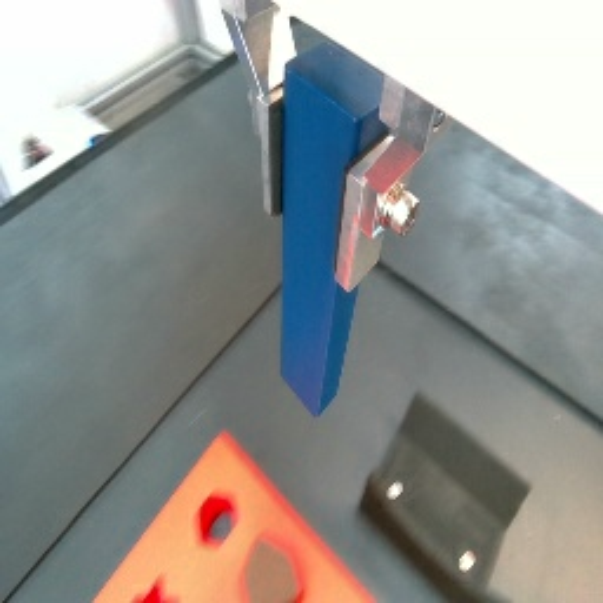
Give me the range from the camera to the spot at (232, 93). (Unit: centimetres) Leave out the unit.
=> 46.0
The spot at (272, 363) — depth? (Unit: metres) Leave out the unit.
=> 0.452
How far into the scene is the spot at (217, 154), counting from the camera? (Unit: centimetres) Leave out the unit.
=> 45.0
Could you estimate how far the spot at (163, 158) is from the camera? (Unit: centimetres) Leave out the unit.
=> 41.4
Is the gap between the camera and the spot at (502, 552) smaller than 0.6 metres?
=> Yep.
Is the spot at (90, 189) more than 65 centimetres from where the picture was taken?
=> Nope.
